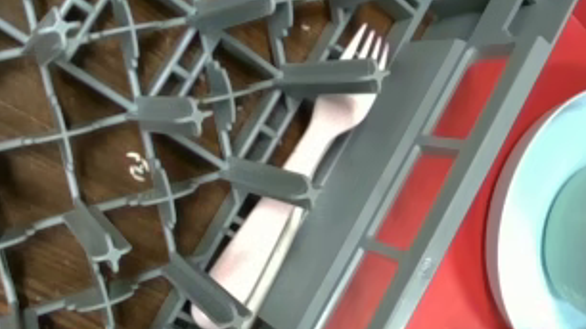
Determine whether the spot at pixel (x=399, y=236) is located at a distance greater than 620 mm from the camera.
nope
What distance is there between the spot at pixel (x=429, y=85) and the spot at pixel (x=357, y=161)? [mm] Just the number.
50
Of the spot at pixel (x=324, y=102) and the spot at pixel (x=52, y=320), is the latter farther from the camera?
nope
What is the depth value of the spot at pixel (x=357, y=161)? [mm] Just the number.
309
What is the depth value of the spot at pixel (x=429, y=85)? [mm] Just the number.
297
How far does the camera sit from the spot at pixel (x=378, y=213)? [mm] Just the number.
281
